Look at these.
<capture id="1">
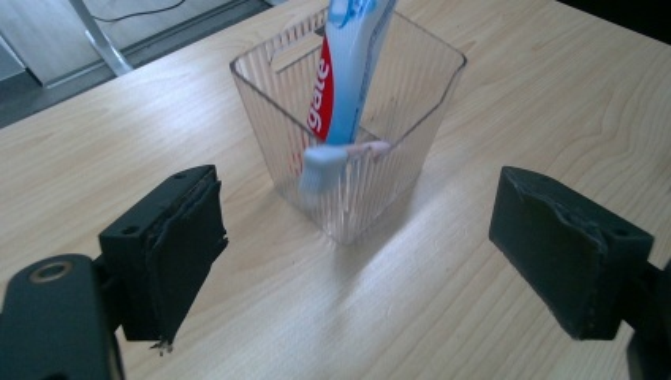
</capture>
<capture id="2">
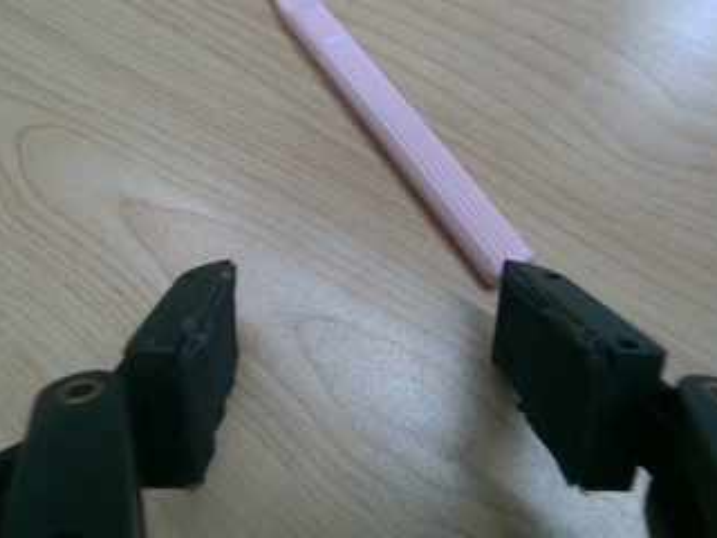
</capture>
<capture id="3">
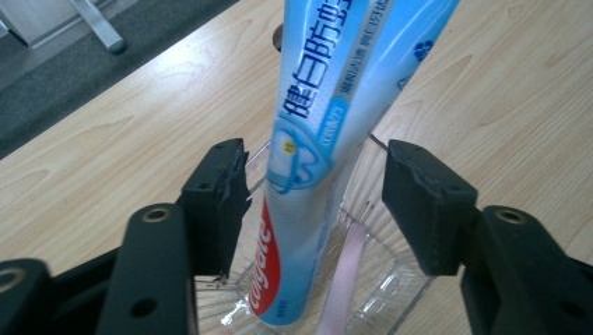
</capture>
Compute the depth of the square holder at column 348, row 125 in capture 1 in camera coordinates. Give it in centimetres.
The depth is 22.0 cm.
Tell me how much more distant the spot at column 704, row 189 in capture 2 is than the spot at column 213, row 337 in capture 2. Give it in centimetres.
6.0 cm behind.
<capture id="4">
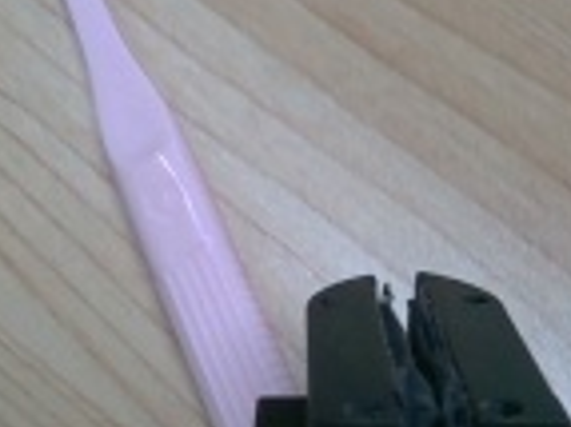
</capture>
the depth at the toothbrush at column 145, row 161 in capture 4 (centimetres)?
It's about 14.2 cm away.
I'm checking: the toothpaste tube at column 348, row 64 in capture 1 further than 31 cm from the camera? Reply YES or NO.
NO
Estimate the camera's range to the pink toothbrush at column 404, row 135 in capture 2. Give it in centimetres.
About 13.2 cm from the camera.
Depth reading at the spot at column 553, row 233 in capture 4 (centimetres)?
12.9 cm or so.
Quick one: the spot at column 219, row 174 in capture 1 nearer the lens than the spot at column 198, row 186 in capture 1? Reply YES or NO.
NO
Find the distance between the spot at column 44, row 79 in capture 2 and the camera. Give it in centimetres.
That's 14.2 cm.
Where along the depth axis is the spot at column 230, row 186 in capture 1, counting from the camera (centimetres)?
Approximately 28.0 cm.
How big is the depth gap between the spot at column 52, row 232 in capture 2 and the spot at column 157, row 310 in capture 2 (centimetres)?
Depth difference is 4.6 cm.
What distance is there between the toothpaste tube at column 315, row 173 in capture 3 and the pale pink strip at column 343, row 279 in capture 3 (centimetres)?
About 8.8 cm.
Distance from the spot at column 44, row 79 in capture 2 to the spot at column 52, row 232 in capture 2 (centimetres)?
The distance is about 5.7 cm.
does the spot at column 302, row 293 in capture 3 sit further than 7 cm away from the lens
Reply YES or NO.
YES
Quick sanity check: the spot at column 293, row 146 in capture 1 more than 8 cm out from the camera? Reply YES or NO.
YES
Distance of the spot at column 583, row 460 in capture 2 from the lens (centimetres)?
About 7.0 cm from the camera.
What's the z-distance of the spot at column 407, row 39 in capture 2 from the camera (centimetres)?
Around 15.6 cm.
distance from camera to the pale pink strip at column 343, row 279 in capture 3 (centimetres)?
Estimated at 17.1 cm.
